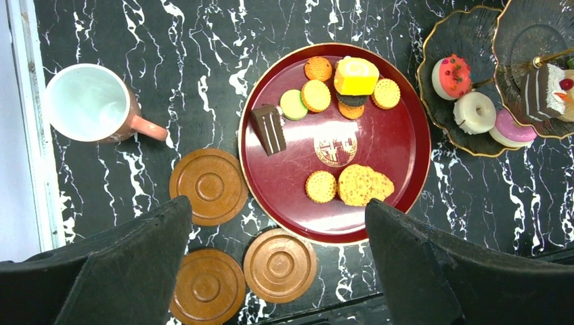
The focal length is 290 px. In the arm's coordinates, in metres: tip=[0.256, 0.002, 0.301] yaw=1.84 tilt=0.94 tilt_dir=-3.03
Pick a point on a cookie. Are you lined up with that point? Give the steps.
Cookie: at (317, 66)
Going straight down, the gripper lands at: (239, 186)
Offset right in the picture ~ 0.117 m
Offset up in the picture ~ 0.183 m
Picture right, in the arm's axes = (cos(yaw), sin(yaw)) = (cos(1.84), sin(1.84)) = (-0.266, 0.964)
Picture up, in the arm's axes = (-sin(yaw), cos(yaw)) = (-0.964, -0.266)
Move = offset right * picture right + offset up * picture up = 0.117 * (-0.266, 0.964) + 0.183 * (-0.964, -0.266) = (-0.208, 0.064) m
Goal = tip + move = (0.256, 0.002) + (-0.208, 0.064) = (0.048, 0.066) m
Length of the move = sqrt((-0.208)**2 + 0.064**2) = 0.218 m
Lined up (within 0.02 m)? 0.218 >= 0.02, so no
